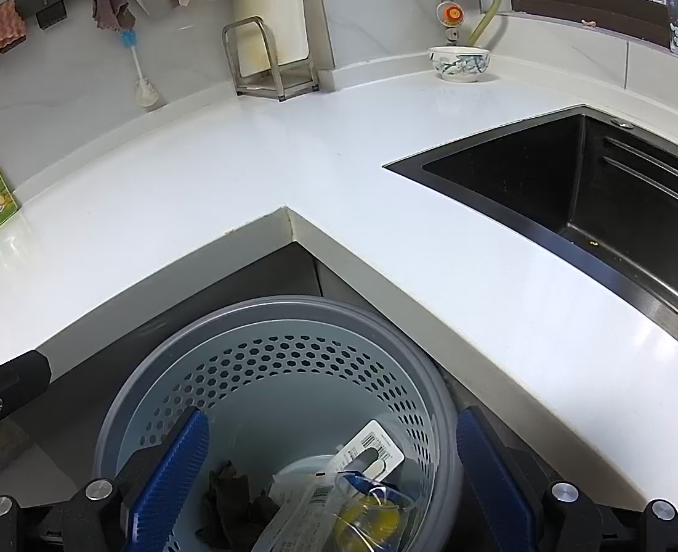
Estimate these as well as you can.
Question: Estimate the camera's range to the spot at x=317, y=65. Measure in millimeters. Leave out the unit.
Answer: 615

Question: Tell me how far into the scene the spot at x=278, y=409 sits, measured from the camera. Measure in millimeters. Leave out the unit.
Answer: 371

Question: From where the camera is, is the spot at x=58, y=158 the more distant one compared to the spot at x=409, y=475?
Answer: Yes.

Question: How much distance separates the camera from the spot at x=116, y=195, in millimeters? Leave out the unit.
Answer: 422

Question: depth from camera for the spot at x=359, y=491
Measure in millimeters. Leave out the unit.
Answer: 319

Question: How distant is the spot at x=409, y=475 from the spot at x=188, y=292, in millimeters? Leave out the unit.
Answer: 256

